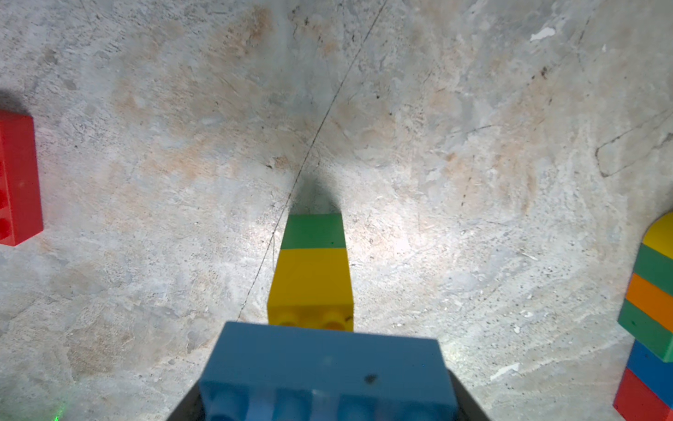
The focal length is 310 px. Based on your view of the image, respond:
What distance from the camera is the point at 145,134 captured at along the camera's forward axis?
161mm

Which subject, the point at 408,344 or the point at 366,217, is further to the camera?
the point at 366,217

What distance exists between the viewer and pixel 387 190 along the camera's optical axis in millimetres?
178

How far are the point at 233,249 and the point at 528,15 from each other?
0.19m

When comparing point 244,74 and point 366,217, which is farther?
point 366,217

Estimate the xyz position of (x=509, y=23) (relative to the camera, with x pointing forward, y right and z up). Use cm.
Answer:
(15.0, 8.2, 8.3)

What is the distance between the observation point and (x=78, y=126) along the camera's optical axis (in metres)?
0.16

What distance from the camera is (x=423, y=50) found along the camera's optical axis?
15.3 cm

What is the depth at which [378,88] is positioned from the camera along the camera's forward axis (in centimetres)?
15.8

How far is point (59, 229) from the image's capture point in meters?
0.18

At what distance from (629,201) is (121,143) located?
28.7 cm

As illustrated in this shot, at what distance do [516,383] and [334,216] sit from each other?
0.611 ft

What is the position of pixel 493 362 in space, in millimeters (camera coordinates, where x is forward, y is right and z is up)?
(227, 111, -101)

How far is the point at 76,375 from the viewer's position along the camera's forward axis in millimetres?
217

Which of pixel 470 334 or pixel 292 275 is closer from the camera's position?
pixel 292 275

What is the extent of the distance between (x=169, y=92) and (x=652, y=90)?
0.24 meters

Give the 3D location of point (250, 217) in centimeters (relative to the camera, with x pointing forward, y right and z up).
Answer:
(18.0, -5.1, -0.4)

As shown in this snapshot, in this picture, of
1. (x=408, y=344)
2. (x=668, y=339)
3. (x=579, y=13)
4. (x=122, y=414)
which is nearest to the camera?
(x=408, y=344)

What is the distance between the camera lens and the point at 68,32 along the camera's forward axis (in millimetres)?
142

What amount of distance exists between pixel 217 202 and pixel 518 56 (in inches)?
6.78

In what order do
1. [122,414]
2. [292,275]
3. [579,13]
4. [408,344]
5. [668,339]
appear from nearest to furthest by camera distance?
[408,344] → [292,275] → [579,13] → [668,339] → [122,414]

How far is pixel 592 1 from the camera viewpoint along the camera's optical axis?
0.487ft

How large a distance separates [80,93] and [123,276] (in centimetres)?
10.2
